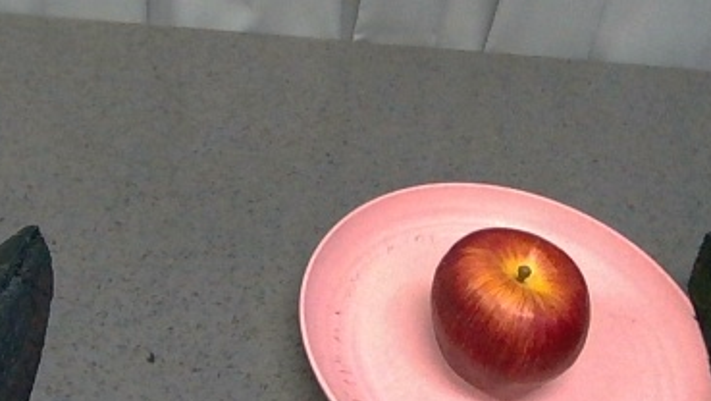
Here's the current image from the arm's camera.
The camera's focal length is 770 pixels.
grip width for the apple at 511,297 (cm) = 8
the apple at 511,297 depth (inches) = 15
